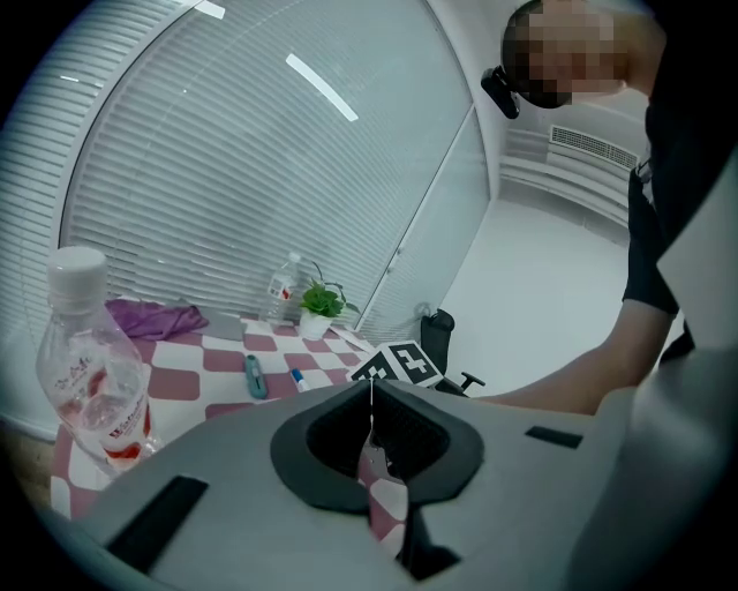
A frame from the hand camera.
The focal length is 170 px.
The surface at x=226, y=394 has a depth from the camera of 21.3 cm.
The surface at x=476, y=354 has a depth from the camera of 150.7 cm.
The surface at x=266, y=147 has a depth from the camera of 32.3 cm.
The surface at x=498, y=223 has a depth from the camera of 157.3 cm.
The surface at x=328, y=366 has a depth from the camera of 44.4 cm.
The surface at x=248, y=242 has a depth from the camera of 41.0 cm.
